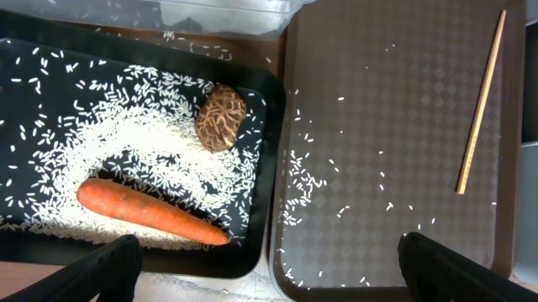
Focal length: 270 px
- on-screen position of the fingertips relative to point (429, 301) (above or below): Above.
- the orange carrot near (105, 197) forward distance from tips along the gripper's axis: 11.6 cm.
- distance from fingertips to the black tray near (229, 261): 18.8 cm.
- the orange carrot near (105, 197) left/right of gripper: Left.
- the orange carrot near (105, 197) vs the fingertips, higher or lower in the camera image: Higher.
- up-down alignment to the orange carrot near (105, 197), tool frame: Down by 6.2 cm.
